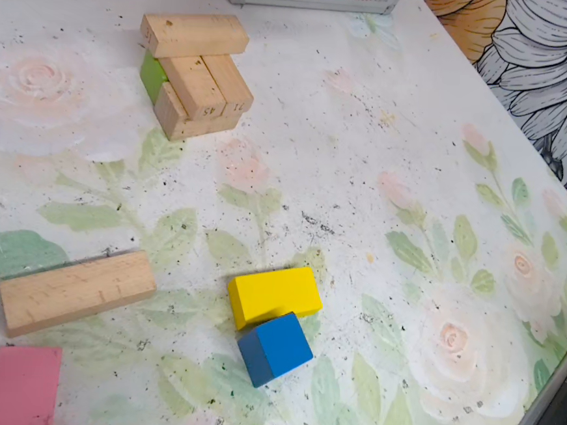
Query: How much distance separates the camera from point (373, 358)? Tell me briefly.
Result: From the lens, point (373, 358) is about 322 mm away.
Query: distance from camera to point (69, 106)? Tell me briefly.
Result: The depth of point (69, 106) is 311 mm.
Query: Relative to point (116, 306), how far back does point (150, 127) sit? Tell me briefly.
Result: In this image, point (150, 127) is behind point (116, 306) by roughly 75 mm.
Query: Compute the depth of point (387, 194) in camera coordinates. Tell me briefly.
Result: The range from the camera to point (387, 194) is 416 mm.
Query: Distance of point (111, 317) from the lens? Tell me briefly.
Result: The distance from the camera to point (111, 317) is 258 mm.
